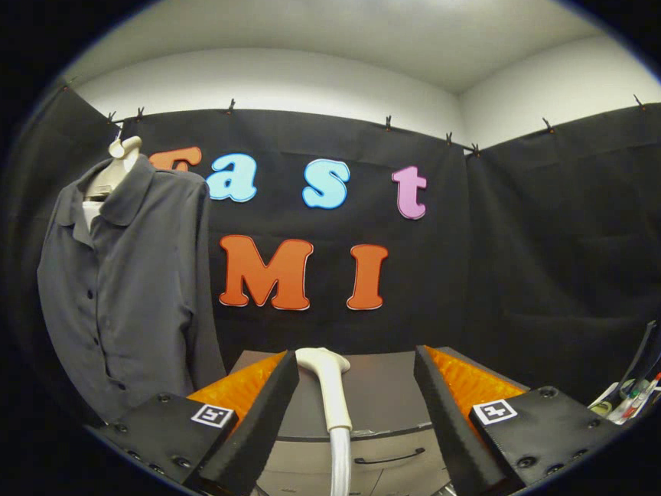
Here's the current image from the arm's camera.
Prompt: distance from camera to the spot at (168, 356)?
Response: 276 mm from the camera.

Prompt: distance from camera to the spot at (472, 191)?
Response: 1232 mm from the camera.

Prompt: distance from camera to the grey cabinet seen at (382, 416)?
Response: 293 mm from the camera.

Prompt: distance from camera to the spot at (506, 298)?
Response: 984 mm from the camera.

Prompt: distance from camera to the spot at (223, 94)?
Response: 1470 mm from the camera.

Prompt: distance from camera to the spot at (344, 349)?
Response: 1045 mm from the camera.

